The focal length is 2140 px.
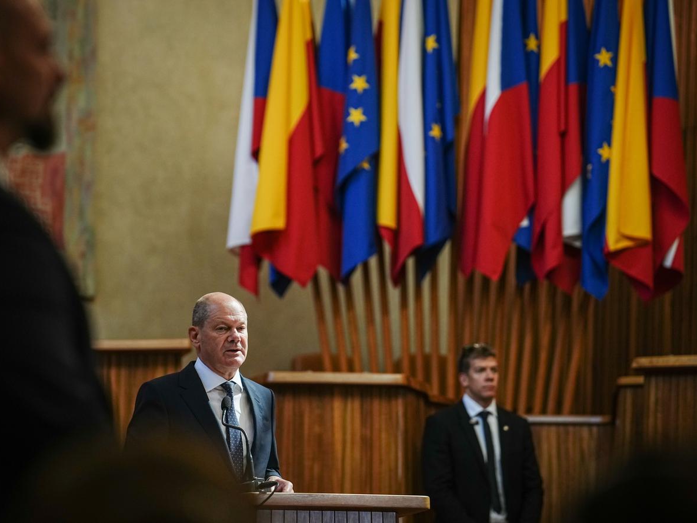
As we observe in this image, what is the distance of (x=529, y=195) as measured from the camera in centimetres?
1275

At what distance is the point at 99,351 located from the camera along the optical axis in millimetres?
10300

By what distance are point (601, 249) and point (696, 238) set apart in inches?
68.0

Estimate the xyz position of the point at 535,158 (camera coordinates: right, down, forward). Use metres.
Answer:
(1.13, -0.62, 12.98)

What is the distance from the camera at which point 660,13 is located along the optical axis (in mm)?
12823

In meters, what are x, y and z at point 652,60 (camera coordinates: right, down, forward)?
(1.82, -1.20, 12.83)

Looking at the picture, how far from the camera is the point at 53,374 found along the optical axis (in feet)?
6.45

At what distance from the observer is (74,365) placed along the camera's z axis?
2.05 m

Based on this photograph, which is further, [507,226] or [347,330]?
[347,330]

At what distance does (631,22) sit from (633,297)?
2.41 meters

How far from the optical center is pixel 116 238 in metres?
14.8

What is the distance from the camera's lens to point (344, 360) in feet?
42.1

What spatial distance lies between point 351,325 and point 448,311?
701 mm

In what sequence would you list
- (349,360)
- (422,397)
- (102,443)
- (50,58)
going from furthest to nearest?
(349,360) → (422,397) → (50,58) → (102,443)

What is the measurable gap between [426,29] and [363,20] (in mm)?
419

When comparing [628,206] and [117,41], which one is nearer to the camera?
[628,206]

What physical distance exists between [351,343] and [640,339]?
8.25ft

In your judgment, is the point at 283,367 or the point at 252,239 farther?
the point at 283,367

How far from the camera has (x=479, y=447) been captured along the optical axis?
1117 centimetres

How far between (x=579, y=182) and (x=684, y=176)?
623 mm

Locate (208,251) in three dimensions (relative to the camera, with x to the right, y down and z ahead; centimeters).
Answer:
(-100, -7, 1524)

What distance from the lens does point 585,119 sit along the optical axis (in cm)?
1285

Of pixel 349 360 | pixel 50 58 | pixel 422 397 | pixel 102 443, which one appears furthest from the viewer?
pixel 349 360
